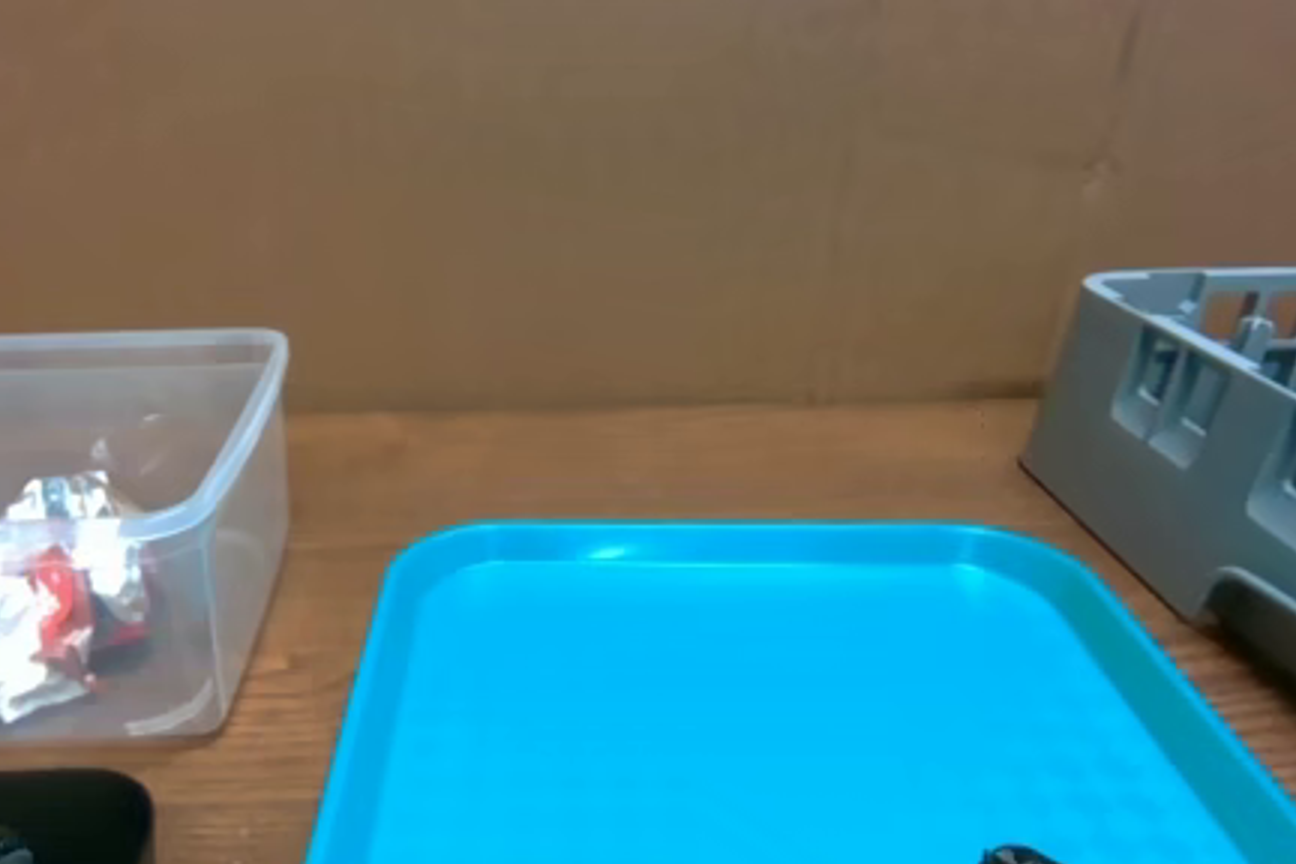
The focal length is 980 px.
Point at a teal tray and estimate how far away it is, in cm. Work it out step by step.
Position in the image: (745, 781)
Edges: (322, 799), (1291, 799)
Size in pixels = 1291 - 322 = 969 px
Physical size ≈ 30.5 cm
Distance from the camera = focal length * physical size / size in pixels = 980 * 30.5 / 969 = 30.8 cm
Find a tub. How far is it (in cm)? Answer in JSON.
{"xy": [145, 448], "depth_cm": 47.2}
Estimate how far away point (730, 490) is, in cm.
52.5
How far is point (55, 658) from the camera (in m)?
0.330
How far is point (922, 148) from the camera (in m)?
0.548
